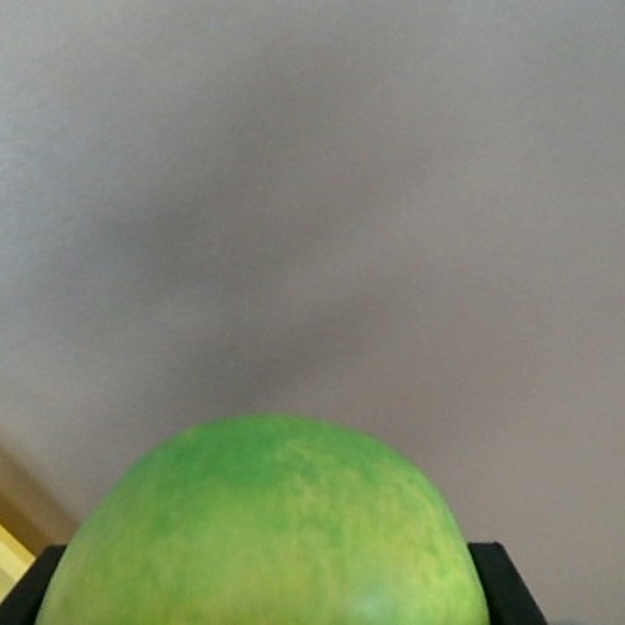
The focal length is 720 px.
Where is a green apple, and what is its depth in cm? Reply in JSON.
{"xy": [271, 584], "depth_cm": 10.5}
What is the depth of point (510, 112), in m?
0.299
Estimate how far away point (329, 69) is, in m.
0.293
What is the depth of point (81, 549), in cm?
12.0
